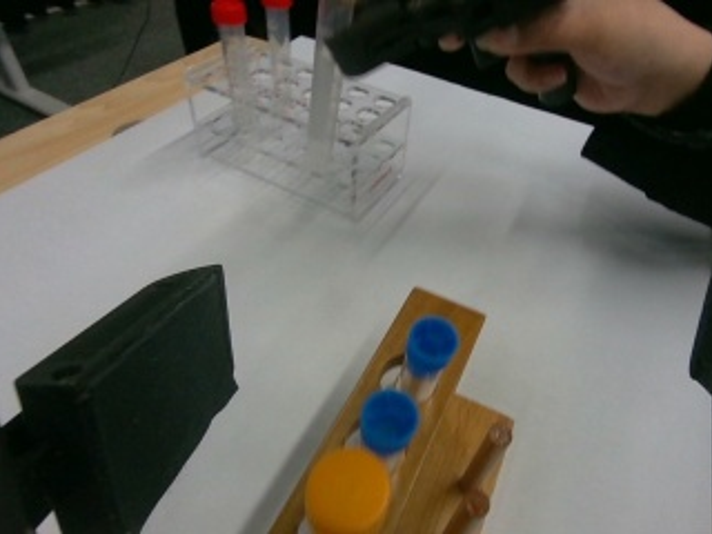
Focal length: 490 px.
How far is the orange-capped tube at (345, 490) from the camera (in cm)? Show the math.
Physical size ≈ 2.0 cm
Opposite edges: (305, 490), (390, 490)
Size in pixels = 390 - 305 = 85 px
Distance = focal length × physical size / size in pixels = 490 × 2.0 / 85 = 11.5 cm
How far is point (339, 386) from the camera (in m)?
0.276
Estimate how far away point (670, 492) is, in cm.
25.5
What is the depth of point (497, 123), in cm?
50.9
